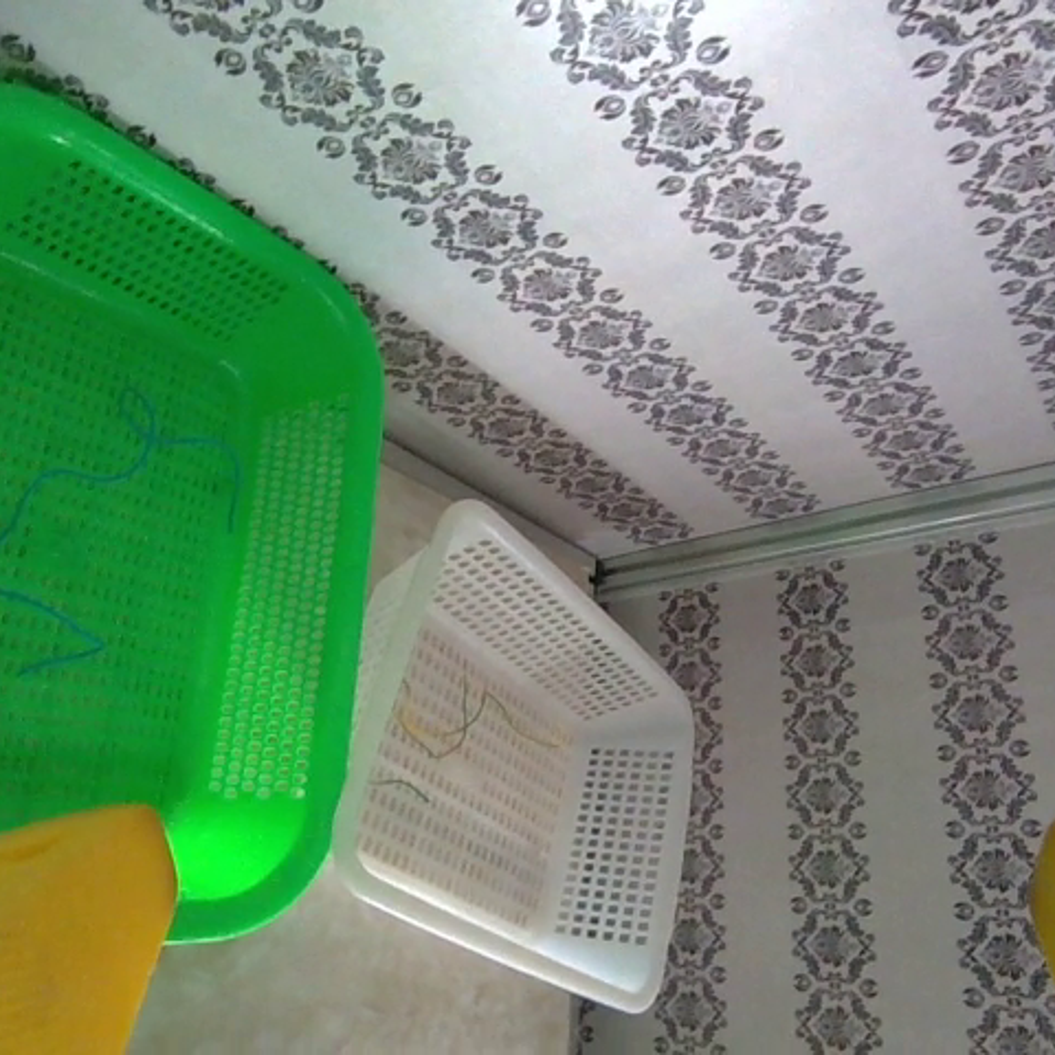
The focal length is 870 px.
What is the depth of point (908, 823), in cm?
70.0
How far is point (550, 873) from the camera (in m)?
0.727
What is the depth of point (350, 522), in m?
0.511
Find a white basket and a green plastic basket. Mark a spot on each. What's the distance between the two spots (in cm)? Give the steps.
White basket: pixel (528, 845), depth ~ 71.6 cm
Green plastic basket: pixel (143, 385), depth ~ 51.4 cm
Offset in the image plane ~ 40.8 cm
Depth offset = 71.6 - 51.4 = 20.2 cm
Straight-line distance = sqrt(offset in the image plane**2 + depth offset**2) = sqrt(40.8**2 + 20.2**2) = 45.5 cm
